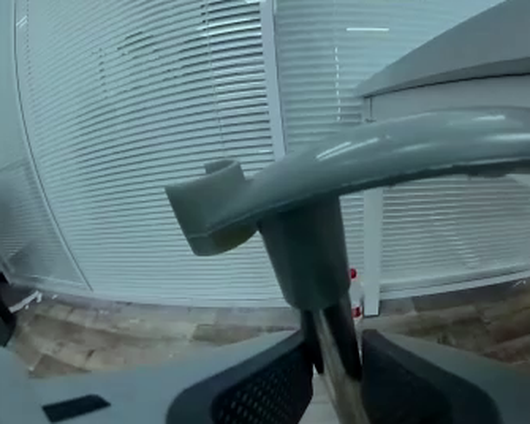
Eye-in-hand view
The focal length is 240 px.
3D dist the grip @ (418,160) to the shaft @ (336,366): 3 in
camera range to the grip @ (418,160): 2 in
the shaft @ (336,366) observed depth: 3 in
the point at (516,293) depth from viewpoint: 23 in
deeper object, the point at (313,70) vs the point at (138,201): The point at (138,201)
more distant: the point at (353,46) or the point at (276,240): The point at (353,46)
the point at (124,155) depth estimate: 31 in
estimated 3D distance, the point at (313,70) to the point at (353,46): 5 in
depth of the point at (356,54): 21 in
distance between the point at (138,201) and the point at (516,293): 60 in
